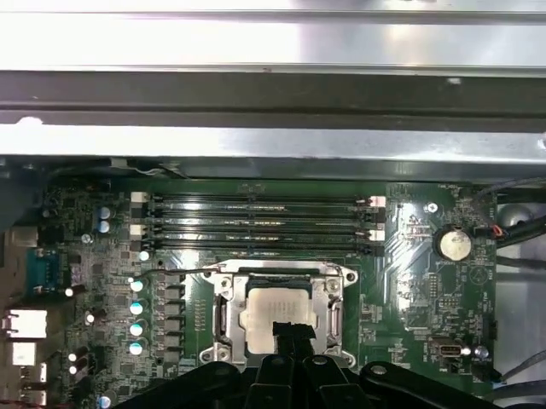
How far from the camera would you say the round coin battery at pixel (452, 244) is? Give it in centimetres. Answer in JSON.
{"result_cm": 21.8}

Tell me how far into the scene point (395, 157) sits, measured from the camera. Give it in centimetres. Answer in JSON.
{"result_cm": 7.6}

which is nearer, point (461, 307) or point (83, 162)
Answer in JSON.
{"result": "point (83, 162)"}

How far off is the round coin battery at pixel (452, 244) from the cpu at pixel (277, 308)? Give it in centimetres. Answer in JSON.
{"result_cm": 12.1}

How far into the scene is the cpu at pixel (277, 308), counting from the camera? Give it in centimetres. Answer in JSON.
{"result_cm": 21.8}

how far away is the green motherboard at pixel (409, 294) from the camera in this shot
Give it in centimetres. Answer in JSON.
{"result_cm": 22.5}

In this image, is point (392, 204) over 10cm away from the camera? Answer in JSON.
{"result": true}

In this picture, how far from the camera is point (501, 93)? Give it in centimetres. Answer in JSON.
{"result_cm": 7.4}

